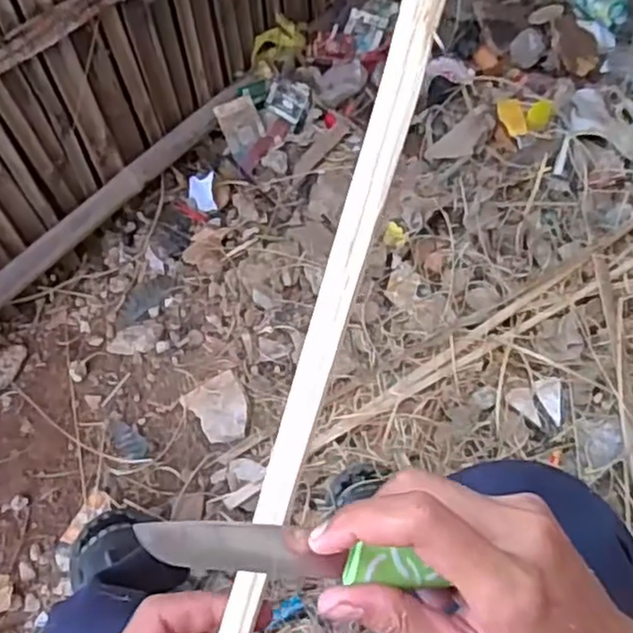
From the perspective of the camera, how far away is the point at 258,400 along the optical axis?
43.01 inches

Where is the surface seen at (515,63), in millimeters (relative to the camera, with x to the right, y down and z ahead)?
(390, -487, 1416)

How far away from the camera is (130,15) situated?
44.25 inches

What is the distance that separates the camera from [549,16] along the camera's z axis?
1410 mm

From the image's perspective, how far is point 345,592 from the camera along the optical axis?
0.269 m

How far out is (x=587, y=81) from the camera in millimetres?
1396

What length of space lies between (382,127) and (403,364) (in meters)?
0.844

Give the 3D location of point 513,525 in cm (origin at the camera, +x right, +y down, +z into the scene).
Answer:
(7.8, 8.4, 26.9)

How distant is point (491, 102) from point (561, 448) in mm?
660

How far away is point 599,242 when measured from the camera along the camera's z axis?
1.174 meters

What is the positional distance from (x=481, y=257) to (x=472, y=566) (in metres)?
0.967

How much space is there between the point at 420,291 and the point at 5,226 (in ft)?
2.251

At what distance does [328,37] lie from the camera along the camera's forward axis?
143.9cm

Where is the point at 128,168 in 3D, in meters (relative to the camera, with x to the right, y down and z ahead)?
(-0.335, -0.255, 1.252)

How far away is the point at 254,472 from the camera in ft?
3.378

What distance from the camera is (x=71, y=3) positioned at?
1027 mm

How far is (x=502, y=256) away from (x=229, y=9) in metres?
0.661
